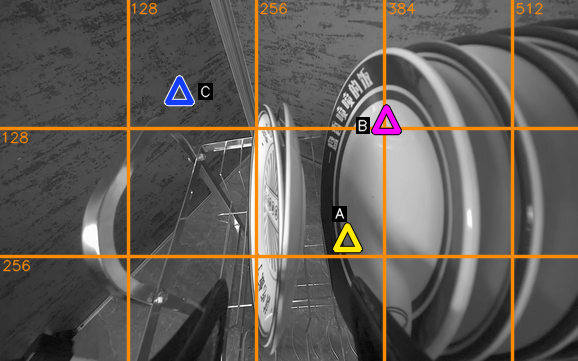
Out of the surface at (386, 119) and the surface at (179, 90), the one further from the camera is the surface at (179, 90).
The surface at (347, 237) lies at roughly 22.3 centimetres from the camera.
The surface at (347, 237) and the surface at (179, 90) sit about 50.9 centimetres from each other.
